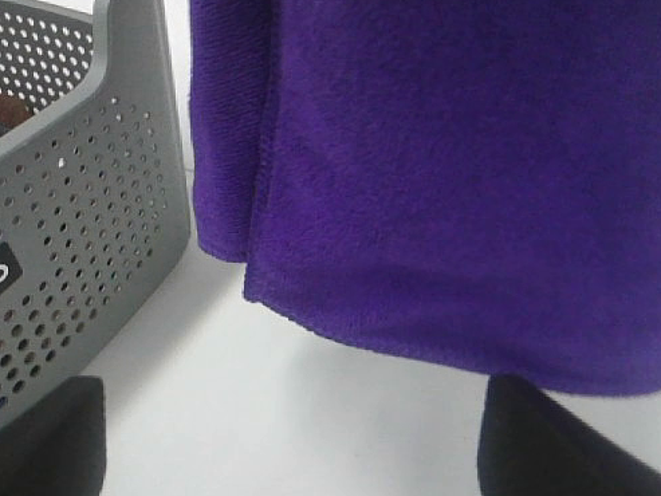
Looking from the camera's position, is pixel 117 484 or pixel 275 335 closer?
pixel 117 484

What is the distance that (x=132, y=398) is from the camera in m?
0.358

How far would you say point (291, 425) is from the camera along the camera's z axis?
351 millimetres

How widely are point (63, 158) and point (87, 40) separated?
139mm

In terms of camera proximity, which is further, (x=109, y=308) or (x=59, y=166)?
(x=109, y=308)

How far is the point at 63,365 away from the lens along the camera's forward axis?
1.121 feet

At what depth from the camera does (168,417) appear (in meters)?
0.351

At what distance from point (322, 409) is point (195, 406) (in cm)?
6.8

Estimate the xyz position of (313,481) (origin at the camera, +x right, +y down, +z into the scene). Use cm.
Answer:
(-0.9, 11.4, 32.7)

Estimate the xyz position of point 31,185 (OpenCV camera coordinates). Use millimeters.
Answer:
(-124, -26, 273)

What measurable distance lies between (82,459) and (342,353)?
28.9 centimetres

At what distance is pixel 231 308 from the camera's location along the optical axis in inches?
16.17

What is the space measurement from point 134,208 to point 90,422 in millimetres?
258

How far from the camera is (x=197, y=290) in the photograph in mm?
420

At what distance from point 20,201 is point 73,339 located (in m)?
0.096

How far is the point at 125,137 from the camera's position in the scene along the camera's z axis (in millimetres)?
322

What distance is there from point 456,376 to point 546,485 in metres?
0.288

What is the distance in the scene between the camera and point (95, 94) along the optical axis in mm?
274

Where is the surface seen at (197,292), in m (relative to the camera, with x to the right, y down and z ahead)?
(-0.084, 0.028, 0.419)

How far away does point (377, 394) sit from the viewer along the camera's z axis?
367mm

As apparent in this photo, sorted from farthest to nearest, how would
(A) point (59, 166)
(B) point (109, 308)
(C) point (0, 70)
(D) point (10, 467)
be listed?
(C) point (0, 70) → (B) point (109, 308) → (A) point (59, 166) → (D) point (10, 467)

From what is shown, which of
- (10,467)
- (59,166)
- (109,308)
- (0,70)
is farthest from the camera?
(0,70)

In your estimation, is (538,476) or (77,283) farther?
(77,283)
